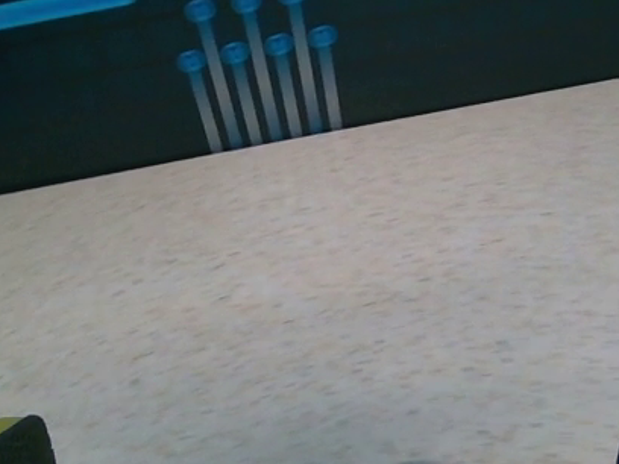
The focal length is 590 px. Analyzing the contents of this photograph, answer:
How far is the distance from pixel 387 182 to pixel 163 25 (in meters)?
0.22

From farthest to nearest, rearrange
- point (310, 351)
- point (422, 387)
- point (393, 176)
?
point (393, 176) → point (310, 351) → point (422, 387)

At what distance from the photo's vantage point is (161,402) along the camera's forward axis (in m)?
0.33

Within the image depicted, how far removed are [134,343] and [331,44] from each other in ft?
0.94

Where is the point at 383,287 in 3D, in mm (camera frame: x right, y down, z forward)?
(47, 35, 373)

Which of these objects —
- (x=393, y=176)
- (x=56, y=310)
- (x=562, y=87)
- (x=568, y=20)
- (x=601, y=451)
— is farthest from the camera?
(x=562, y=87)

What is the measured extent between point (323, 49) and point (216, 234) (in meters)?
0.18

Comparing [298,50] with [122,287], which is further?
[298,50]

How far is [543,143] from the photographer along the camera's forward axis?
0.47m

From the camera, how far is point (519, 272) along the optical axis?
1.193 ft

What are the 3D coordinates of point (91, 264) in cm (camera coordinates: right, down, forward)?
(-16.1, 2.4, 44.2)

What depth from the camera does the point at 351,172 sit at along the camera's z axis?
1.577ft

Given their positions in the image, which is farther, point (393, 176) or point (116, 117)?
point (116, 117)

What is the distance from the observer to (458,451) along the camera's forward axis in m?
0.28

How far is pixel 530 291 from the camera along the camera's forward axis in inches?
13.74

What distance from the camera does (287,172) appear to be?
1.627 ft

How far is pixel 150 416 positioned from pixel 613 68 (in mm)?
487

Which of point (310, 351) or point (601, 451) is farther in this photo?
point (310, 351)

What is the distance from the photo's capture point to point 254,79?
506 millimetres

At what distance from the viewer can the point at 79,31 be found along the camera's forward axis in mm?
471

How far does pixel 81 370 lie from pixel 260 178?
8.27 inches

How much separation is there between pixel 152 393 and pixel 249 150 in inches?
10.17

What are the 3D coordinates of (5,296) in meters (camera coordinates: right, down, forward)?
(-0.219, 0.047, 0.430)
